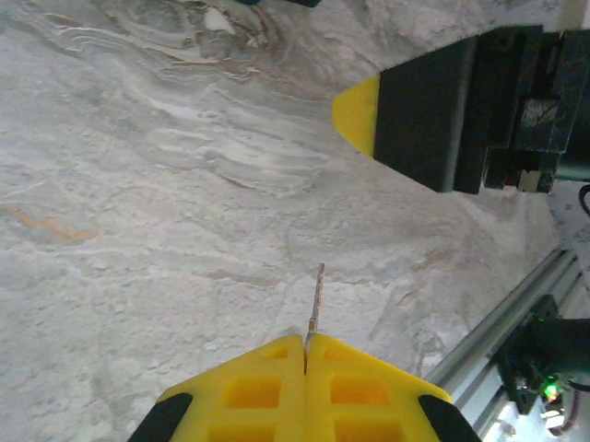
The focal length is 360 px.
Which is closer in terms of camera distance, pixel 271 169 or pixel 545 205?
pixel 271 169

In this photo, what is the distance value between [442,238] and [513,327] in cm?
15.2

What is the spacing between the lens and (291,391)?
0.065 m

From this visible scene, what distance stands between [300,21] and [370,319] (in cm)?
24.1

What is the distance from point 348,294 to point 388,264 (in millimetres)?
55

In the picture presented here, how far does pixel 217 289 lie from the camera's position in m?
0.194

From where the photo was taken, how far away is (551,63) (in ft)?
0.401

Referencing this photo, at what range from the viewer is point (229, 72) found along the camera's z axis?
23.2 centimetres

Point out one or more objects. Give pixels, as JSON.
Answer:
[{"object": "key", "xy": [316, 299]}]

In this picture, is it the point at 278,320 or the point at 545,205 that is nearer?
the point at 278,320

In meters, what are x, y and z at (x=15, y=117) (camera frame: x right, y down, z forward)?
(-0.118, -0.044, 0.152)

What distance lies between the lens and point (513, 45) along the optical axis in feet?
0.378

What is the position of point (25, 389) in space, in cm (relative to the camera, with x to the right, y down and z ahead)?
(-10.1, 6.3, 13.5)

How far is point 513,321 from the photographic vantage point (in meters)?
0.410

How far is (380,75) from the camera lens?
133 mm

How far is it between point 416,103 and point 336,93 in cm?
18.5

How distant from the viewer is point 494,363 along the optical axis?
1.215 feet

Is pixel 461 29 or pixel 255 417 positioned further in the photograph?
pixel 461 29
